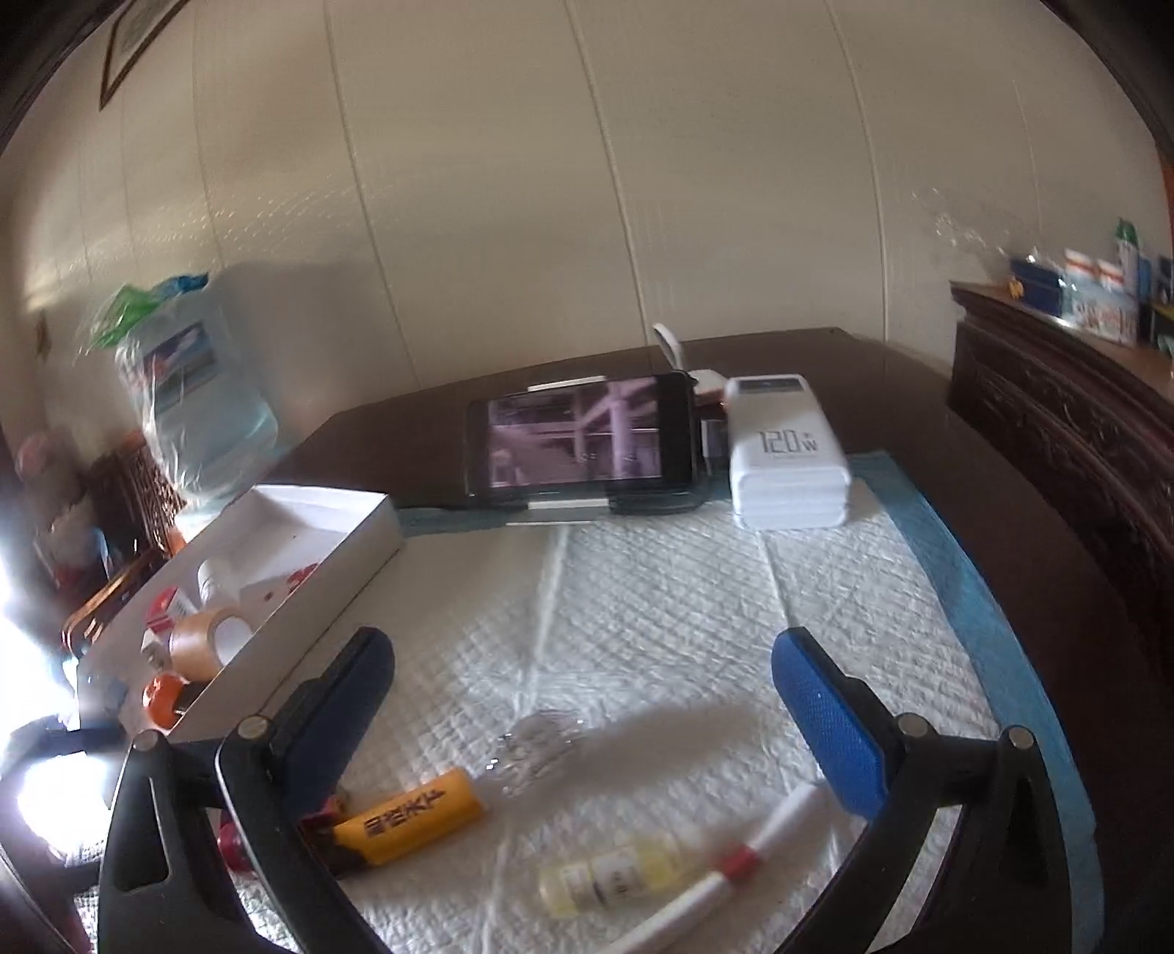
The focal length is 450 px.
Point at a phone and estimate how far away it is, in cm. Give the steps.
Pixel: (625, 442)
Edge pixels: (576, 382), (585, 497)
Apparent span = sqrt((585 - 576)**2 + (497 - 382)**2) = 115 px
Real span ~ 7.4 cm
Depth = focal length * real span / apparent span = 450 * 7.4 / 115 = 29.0 cm
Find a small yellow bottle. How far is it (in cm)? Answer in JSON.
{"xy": [642, 866], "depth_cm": 11.3}
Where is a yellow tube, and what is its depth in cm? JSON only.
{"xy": [442, 806], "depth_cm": 13.5}
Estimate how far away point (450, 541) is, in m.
0.306
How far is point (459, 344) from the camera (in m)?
0.678
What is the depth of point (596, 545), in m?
0.269
